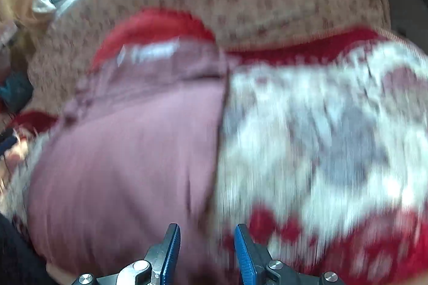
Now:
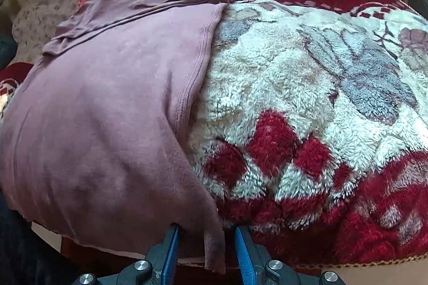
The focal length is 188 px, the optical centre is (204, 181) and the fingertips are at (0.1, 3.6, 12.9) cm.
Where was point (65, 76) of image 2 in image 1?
[93, 151]
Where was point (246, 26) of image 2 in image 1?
[243, 113]
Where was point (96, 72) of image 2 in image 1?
[123, 155]
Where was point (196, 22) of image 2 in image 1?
[202, 116]
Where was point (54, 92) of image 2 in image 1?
[84, 165]
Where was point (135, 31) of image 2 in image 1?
[150, 113]
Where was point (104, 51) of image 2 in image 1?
[127, 132]
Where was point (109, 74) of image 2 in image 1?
[136, 161]
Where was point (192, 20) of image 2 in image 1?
[199, 112]
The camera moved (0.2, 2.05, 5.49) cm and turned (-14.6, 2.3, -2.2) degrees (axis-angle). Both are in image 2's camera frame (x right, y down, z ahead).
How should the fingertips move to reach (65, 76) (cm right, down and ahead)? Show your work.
In image 1: (93, 151)
Lens distortion: too large to triangulate
Depth by eye ≈ 16.2 cm
Right of the camera ≈ -17.7 cm
Down from the camera ≈ -13.5 cm
From the fingertips = (right, down, depth) - fingertips = (-17.7, -13.5, 16.2) - (0.1, 3.6, 12.9) = (-17.8, -17.1, 3.3) cm
If I closed now, would that point be between the fingertips? no
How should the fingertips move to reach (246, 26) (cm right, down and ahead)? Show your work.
In image 1: (243, 113)
Lens distortion: too large to triangulate
Depth by eye ≈ 13.5 cm
Right of the camera ≈ 4.1 cm
Down from the camera ≈ -15.4 cm
From the fingertips = (right, down, depth) - fingertips = (4.1, -15.4, 13.5) - (0.1, 3.6, 12.9) = (4.0, -19.0, 0.6) cm
If I closed now, would that point be between the fingertips? no
